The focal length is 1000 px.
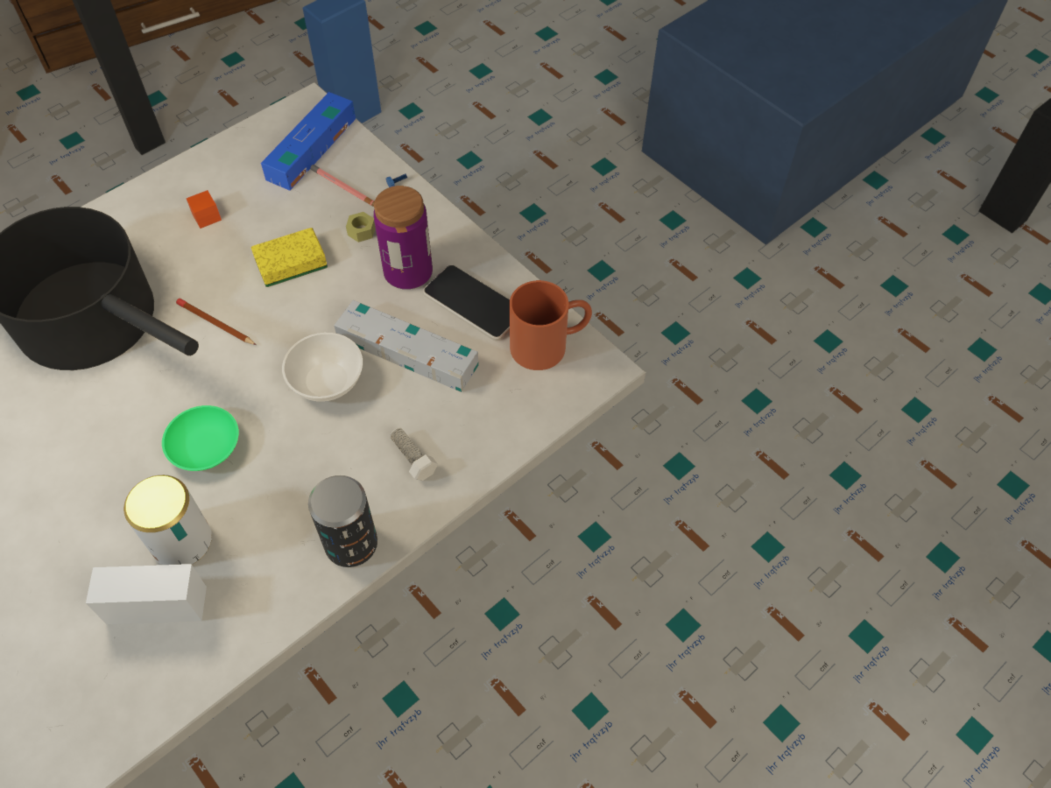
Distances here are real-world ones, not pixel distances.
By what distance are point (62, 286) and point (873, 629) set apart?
151.9cm

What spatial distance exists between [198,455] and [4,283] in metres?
0.39

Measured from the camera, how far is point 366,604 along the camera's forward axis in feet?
6.26

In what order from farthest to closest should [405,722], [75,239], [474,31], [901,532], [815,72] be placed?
1. [474,31]
2. [815,72]
3. [901,532]
4. [405,722]
5. [75,239]

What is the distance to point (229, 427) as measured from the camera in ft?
4.32

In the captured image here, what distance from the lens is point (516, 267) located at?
1485 millimetres

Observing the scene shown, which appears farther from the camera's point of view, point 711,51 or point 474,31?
point 474,31

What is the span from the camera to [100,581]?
114.0 centimetres

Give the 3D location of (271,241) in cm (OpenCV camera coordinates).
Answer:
(-37.2, -22.4, 147.0)

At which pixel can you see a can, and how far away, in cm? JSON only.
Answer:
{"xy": [167, 520], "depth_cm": 113.6}

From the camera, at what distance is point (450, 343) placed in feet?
4.48

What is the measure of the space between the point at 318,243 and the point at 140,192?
0.32 meters

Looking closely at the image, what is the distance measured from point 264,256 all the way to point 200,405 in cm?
25.9

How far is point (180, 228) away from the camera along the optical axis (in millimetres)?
1521

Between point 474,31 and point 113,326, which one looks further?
point 474,31

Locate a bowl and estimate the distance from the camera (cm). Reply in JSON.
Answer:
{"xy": [200, 438], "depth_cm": 131.7}

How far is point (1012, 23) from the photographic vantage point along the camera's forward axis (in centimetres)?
287.1

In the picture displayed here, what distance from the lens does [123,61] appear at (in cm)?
234.1

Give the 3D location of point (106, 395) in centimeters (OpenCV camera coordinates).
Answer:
(-56.7, 0.2, 135.7)
